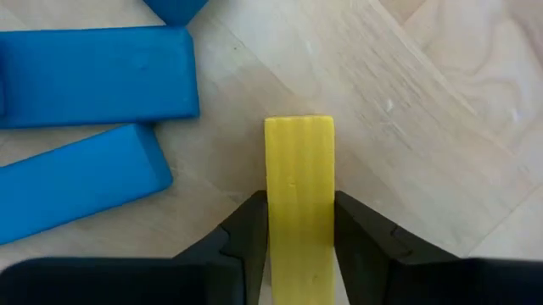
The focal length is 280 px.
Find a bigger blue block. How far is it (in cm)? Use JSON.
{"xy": [106, 170], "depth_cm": 9.0}
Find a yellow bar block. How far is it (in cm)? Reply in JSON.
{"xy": [299, 135], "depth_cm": 9.3}
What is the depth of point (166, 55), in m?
0.086
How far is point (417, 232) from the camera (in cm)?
11.8
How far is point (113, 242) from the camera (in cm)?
10.9
